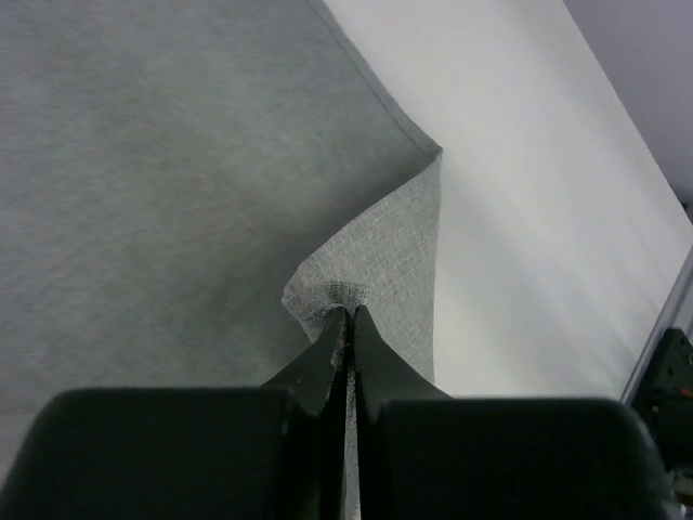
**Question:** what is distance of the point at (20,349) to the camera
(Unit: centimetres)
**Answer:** 18.0

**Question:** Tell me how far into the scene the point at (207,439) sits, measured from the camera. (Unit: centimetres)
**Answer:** 3.2

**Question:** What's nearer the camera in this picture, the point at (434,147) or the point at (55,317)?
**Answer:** point at (55,317)

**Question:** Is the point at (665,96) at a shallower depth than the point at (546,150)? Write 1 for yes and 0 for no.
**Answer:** 0

